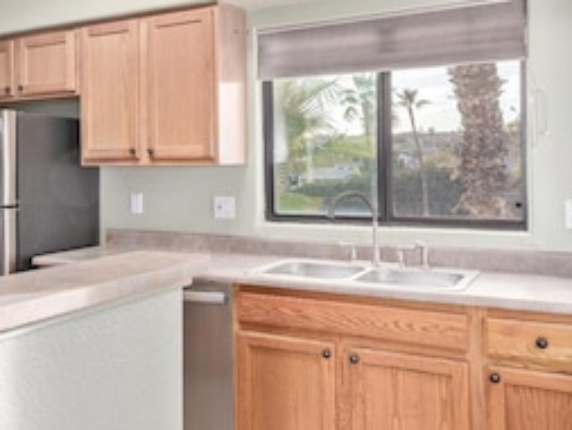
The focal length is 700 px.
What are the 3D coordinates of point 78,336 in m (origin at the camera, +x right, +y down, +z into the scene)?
(-0.37, 0.22, 1.23)

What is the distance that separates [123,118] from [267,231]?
91cm

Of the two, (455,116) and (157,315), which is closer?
(157,315)

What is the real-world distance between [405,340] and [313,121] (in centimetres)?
123

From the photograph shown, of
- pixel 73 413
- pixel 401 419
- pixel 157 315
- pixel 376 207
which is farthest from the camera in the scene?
pixel 376 207

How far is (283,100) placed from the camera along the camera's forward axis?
3.60 meters

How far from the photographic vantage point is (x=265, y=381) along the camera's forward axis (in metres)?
3.02

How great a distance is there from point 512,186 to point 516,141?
0.19 meters

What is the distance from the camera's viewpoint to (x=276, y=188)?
3611 millimetres

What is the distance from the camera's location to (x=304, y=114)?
3561mm

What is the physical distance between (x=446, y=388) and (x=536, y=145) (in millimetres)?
1057

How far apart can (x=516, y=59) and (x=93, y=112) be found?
1.94 meters

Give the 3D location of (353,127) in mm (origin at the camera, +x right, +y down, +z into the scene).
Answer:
(300, -420, 3454)

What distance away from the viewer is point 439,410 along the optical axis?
275cm

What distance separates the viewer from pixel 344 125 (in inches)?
137

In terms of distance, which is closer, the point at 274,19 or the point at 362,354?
the point at 362,354

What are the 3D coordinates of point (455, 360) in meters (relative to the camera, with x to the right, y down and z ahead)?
(0.57, 0.51, 2.72)

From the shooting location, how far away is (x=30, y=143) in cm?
335

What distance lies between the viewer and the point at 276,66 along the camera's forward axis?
3.49m

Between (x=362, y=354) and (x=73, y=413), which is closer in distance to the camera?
(x=73, y=413)

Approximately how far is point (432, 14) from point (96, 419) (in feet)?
8.17

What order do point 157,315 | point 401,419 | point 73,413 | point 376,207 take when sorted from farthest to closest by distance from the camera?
1. point 376,207
2. point 401,419
3. point 157,315
4. point 73,413

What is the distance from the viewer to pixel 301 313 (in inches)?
115
